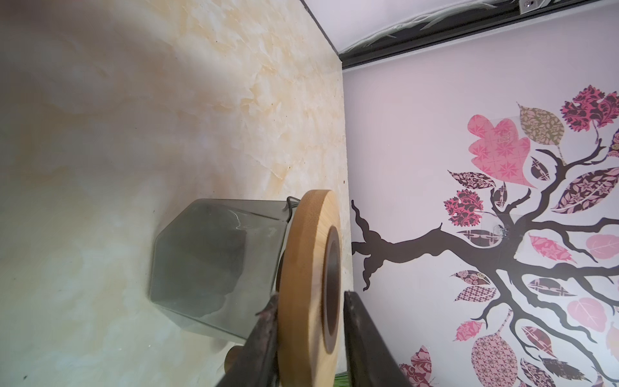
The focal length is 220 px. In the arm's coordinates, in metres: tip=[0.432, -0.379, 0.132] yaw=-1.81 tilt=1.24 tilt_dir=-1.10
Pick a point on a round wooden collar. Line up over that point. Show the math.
Round wooden collar: at (310, 285)
Where the gripper would land: (236, 297)
Gap right in the picture ≈ -0.019 m (measured parallel to the ground, though from here the point appears right of the landing spot)
Gap up in the picture ≈ 0.014 m
Picture right, in the arm's axes = (cos(yaw), sin(yaw)) = (cos(-1.81), sin(-1.81)) = (-0.237, -0.972)
Picture up, in the arm's axes = (-sin(yaw), cos(yaw)) = (0.972, -0.237)
Move = gap right * picture right + gap up * picture up = -0.019 * (-0.237, -0.972) + 0.014 * (0.972, -0.237) = (0.018, 0.015) m
Target = tip + move = (0.432, -0.379) + (0.018, 0.015) = (0.450, -0.364) m
Length of the move = sqrt(0.018^2 + 0.015^2) = 0.023 m
Lined up before the move (within 0.02 m)? 0.023 >= 0.02, so no
